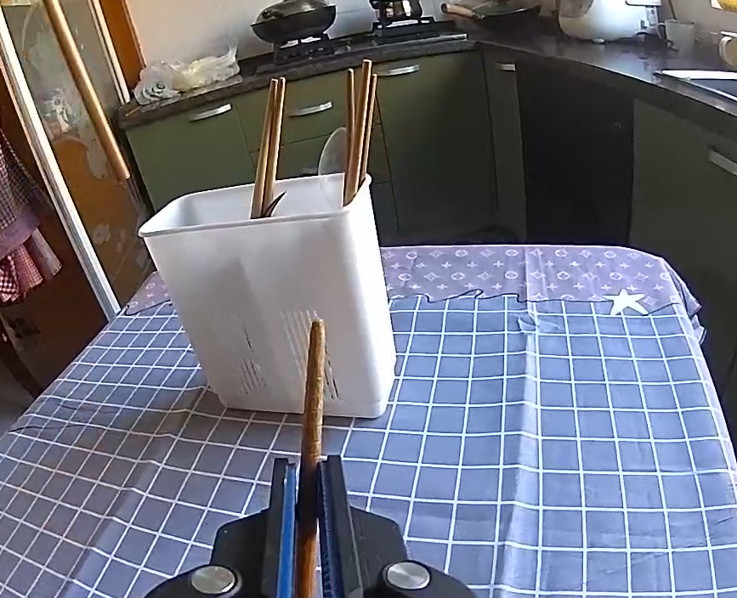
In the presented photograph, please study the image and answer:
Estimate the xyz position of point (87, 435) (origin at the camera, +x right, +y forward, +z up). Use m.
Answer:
(-0.236, 0.388, -0.113)

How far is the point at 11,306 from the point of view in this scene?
1.39m

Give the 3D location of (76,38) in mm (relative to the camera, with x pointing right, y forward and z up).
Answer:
(-925, 1394, 903)

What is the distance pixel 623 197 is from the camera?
1.08 metres

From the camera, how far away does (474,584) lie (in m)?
0.24

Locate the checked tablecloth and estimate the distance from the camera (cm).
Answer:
(558,429), 32.4 cm

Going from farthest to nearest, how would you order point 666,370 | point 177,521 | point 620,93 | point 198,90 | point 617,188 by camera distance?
point 198,90
point 617,188
point 620,93
point 666,370
point 177,521

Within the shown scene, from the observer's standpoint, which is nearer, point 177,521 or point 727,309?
point 177,521

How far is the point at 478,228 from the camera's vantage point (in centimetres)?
204.4

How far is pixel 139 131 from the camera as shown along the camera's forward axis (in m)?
1.65

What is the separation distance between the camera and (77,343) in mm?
1438

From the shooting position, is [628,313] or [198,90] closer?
[628,313]

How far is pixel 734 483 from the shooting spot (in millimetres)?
255

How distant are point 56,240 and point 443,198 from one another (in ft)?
4.44

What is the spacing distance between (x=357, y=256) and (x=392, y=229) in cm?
173.1

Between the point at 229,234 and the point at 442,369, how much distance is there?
0.19 m

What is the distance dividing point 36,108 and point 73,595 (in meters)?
1.30

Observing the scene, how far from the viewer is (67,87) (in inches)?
51.08
